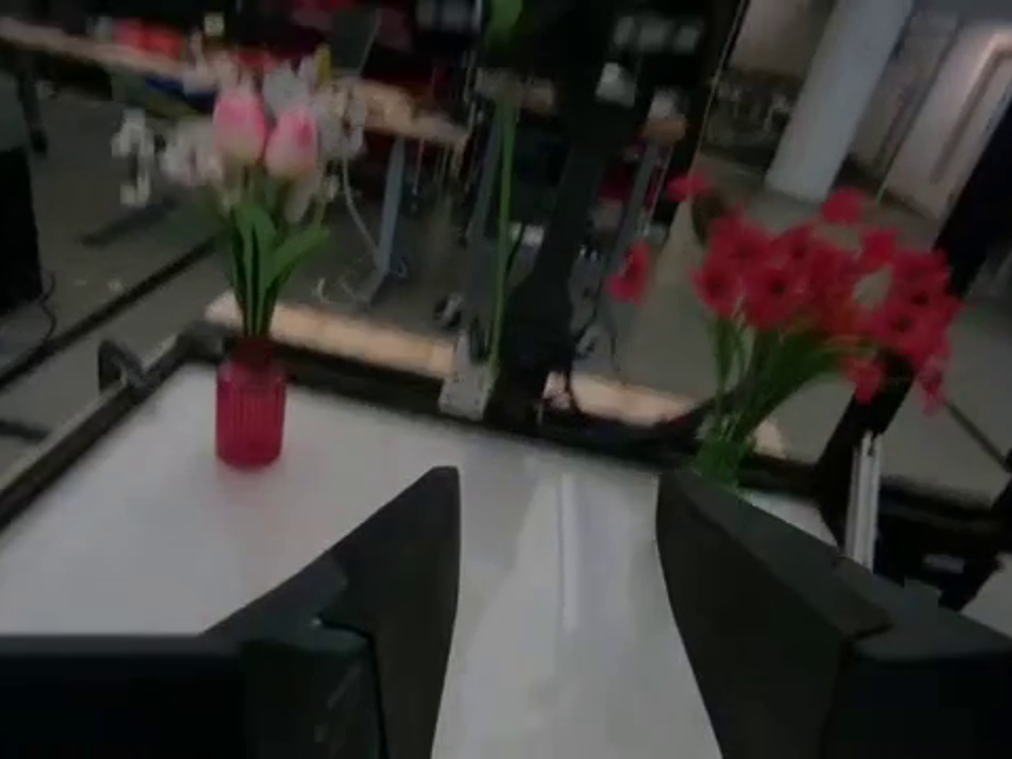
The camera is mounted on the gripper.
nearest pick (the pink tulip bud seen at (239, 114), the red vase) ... the pink tulip bud
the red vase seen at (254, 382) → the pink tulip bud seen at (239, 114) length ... 23.5 cm
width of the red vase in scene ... 5.5 cm
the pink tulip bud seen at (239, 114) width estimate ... 3.2 cm
